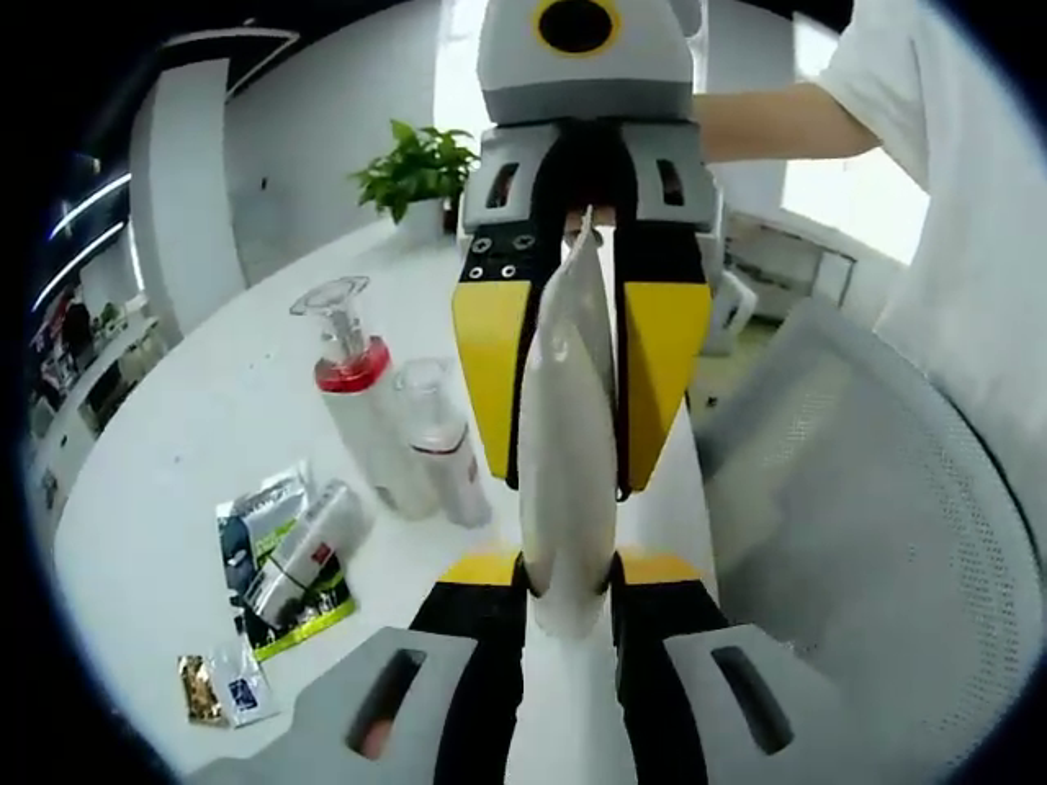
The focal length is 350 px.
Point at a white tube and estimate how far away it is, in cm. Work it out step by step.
Pixel: (568, 442)
Endpoints: (521, 428), (612, 424)
Span in the image = sqrt((612 - 521)^2 + (428 - 424)^2) = 91 px
Actual span ≈ 2.0 cm
Depth = focal length * actual span / span in the image = 350 * 2.0 / 91 = 7.7 cm
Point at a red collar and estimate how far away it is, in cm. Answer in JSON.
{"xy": [355, 372], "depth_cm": 15.0}
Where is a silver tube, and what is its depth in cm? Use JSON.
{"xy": [303, 548], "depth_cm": 16.7}
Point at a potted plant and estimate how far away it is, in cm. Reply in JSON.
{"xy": [419, 172], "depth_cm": 67.1}
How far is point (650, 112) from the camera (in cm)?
9.2
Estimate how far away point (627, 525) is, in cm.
23.0
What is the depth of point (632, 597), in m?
0.077
